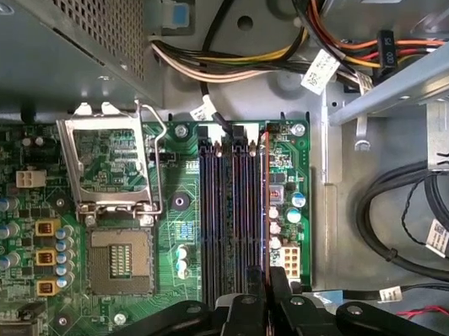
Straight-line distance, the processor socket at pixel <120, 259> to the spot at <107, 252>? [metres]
0.009 m

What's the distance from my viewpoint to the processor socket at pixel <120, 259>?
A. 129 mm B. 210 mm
B

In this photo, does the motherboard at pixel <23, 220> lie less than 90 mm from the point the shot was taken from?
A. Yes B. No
B

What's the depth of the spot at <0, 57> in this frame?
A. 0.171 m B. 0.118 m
B

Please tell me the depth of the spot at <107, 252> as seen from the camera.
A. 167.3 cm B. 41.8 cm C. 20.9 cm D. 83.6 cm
C

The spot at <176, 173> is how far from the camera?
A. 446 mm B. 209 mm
B

